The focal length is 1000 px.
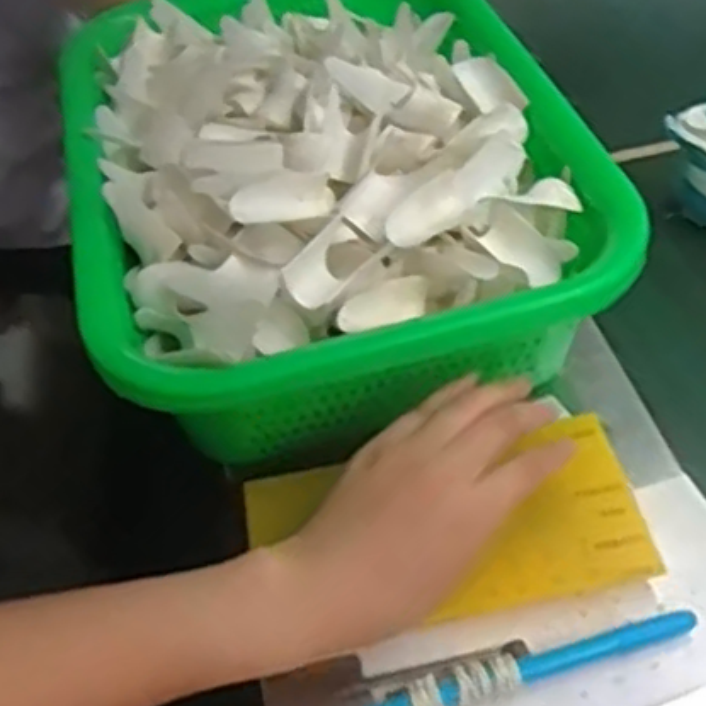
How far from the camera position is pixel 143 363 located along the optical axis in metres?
0.470

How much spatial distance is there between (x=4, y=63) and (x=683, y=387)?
2.082ft

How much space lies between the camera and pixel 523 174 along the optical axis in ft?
1.910

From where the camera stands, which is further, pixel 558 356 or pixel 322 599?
pixel 558 356

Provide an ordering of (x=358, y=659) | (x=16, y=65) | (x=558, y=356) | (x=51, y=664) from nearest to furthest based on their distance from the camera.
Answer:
(x=51, y=664) → (x=358, y=659) → (x=558, y=356) → (x=16, y=65)

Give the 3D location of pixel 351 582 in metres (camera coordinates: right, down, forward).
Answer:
(-0.001, 0.098, 0.457)

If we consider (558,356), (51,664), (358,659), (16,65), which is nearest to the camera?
(51,664)

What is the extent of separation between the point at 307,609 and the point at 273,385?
101 millimetres

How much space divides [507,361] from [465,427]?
0.262 feet

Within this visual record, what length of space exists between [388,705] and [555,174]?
0.297m

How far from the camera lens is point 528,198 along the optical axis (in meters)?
0.551

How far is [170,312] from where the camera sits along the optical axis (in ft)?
1.729

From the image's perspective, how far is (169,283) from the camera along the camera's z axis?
1.726 feet

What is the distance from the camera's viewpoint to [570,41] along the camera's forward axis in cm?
98.0

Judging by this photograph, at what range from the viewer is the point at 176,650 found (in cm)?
44.7

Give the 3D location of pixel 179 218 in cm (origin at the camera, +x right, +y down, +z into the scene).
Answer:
(-9.7, -7.6, 55.0)

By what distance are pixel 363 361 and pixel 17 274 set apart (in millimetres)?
644

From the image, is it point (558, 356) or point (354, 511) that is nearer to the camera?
point (354, 511)

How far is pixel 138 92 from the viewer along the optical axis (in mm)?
630

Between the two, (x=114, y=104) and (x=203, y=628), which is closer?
(x=203, y=628)

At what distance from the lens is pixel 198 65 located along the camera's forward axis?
2.160 ft

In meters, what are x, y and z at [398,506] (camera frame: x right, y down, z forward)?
(0.020, 0.066, 0.463)

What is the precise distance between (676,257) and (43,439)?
2.876ft
